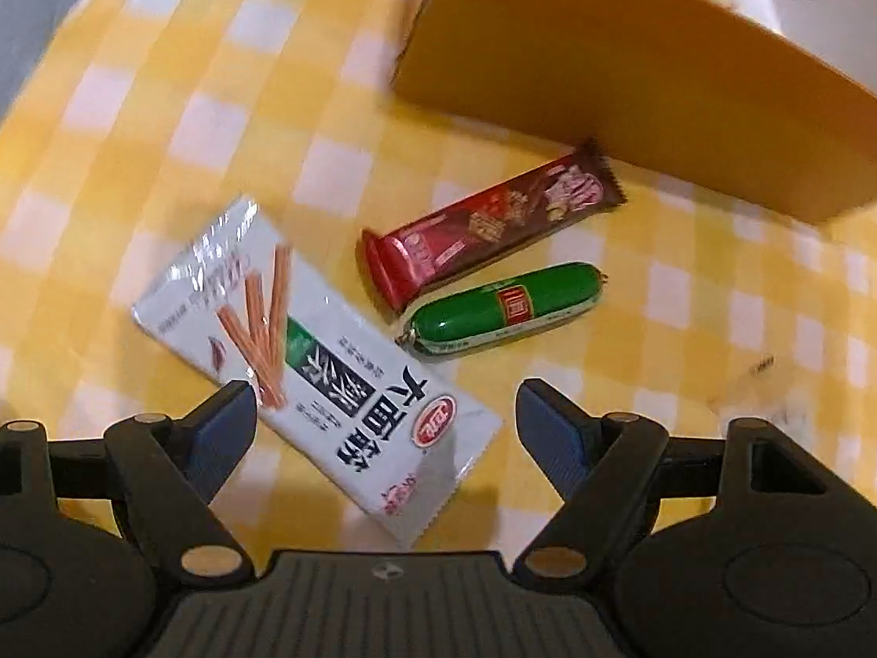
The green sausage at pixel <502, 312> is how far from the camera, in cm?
22 centimetres
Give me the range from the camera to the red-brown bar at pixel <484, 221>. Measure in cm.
24 centimetres
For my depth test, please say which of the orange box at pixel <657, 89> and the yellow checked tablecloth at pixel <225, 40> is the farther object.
the yellow checked tablecloth
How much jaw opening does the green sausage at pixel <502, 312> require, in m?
0.02 metres
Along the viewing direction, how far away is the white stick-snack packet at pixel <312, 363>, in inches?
8 inches
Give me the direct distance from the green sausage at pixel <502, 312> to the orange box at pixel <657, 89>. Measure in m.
0.11 metres
